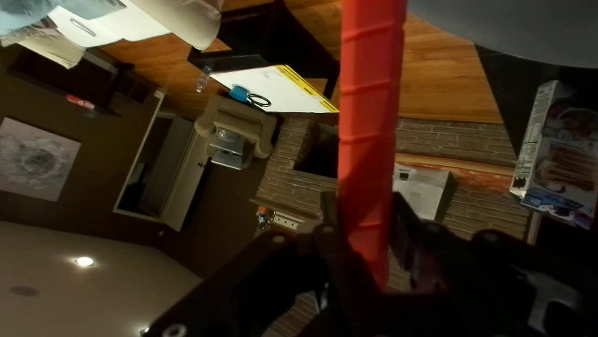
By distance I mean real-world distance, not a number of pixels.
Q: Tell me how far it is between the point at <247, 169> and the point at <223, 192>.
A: 0.59 m
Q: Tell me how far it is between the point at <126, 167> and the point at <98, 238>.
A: 1.17 m
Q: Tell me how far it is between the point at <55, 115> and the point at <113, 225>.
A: 1.86 m
